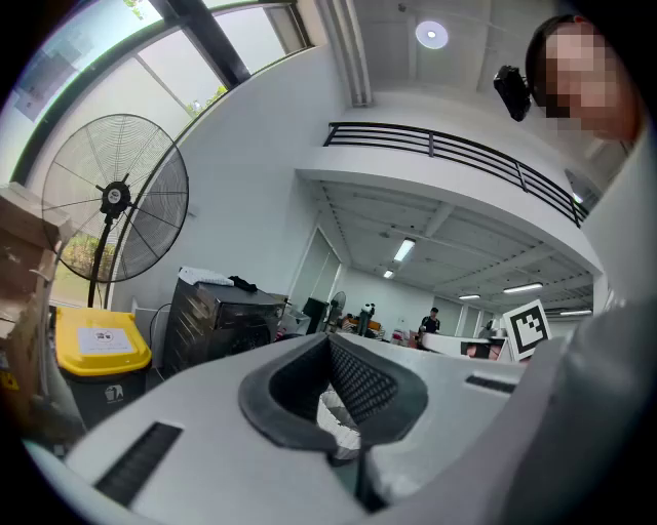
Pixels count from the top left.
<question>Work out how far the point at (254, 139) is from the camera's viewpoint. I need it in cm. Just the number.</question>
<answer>118.3</answer>
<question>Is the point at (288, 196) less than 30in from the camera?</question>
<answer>No</answer>
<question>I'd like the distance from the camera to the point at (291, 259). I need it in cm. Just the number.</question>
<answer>251.5</answer>
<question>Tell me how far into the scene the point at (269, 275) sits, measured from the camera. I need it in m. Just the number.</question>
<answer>2.078</answer>
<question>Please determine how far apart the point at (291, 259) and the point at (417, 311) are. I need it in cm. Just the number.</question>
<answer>564.1</answer>
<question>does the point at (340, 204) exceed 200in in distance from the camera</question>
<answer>No</answer>
